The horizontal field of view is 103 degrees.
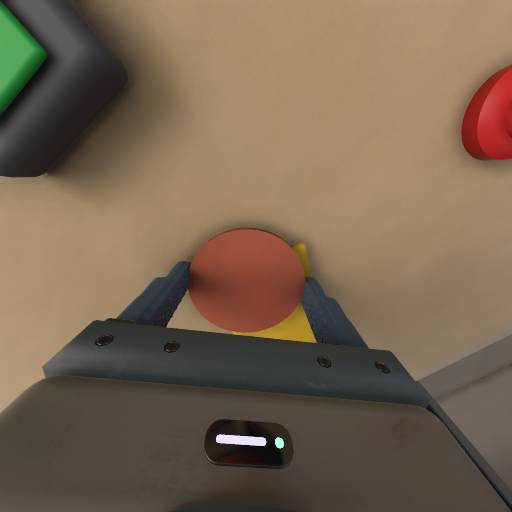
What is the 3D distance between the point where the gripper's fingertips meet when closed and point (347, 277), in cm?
8.6

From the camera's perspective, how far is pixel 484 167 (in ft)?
0.475

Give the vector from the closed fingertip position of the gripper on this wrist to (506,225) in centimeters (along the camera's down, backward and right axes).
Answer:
(-4.4, 0.0, 20.9)

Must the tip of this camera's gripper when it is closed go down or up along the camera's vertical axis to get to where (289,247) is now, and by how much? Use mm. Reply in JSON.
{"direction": "up", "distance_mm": 26}

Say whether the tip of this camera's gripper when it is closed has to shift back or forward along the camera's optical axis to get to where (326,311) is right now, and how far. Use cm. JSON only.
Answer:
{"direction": "back", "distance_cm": 4.3}

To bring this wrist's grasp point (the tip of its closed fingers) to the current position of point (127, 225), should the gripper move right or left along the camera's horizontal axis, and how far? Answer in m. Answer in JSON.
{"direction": "left", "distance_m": 0.086}

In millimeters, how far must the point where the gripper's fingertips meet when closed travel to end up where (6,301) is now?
196

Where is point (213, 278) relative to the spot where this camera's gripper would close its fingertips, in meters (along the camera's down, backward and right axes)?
(-0.003, 0.011, -0.025)

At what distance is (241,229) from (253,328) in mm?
86

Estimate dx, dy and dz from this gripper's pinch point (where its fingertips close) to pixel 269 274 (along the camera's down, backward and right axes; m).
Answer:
(-0.006, 0.010, 0.017)

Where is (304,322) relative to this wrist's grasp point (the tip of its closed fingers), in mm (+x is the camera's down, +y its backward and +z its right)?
(40, -17, 50)

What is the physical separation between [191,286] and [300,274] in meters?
0.083

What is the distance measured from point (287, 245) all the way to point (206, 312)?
0.084 m

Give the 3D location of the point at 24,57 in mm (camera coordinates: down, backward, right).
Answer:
(-82, -84, -96)

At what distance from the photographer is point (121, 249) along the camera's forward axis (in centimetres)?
15.2

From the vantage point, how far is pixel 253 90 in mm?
121

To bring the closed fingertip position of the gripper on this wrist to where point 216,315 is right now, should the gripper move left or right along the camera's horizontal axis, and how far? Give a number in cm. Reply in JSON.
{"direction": "left", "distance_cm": 2.5}

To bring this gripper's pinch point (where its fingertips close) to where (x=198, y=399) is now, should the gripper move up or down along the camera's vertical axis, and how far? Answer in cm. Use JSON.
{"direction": "down", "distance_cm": 1.6}

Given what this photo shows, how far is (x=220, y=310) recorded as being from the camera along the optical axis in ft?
0.533

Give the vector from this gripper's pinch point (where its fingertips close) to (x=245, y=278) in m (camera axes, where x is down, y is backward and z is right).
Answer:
(-0.003, 0.010, -0.001)
